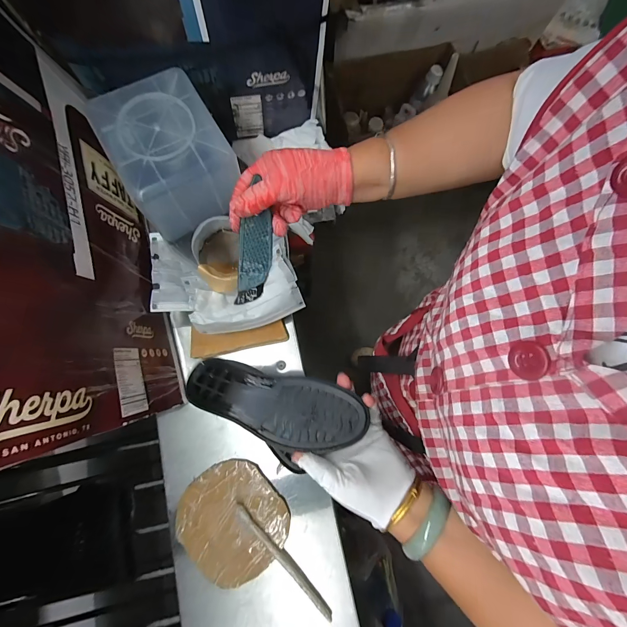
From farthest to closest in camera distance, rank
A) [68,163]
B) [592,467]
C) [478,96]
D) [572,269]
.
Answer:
[68,163] > [478,96] > [572,269] > [592,467]

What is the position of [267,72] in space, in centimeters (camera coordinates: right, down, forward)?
(-6.4, -33.2, 42.0)

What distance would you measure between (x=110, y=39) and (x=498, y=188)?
0.458 meters

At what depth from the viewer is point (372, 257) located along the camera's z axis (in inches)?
51.68

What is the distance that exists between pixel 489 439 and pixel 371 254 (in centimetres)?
117.0

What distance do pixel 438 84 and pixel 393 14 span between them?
10.83 inches

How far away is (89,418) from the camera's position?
0.307 meters

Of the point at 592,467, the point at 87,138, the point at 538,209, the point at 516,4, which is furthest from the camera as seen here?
the point at 516,4

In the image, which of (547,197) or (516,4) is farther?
(516,4)

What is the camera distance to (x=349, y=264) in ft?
4.224

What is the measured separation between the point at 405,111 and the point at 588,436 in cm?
123.1

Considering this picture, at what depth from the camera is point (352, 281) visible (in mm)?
1292

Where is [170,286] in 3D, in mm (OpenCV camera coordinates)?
(-217, -41, 463)

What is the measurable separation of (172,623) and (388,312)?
3.628ft

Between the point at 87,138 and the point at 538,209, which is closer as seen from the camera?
the point at 538,209

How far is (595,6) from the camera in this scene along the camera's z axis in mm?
1152

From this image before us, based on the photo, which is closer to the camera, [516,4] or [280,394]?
[280,394]

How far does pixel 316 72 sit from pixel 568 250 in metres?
0.430

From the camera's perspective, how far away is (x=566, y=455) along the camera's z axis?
0.162 meters

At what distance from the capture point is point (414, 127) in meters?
0.322

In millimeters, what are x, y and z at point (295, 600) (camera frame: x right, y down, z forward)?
(-25, 398, 423)

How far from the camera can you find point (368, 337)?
1.273 m

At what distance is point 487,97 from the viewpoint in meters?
0.306
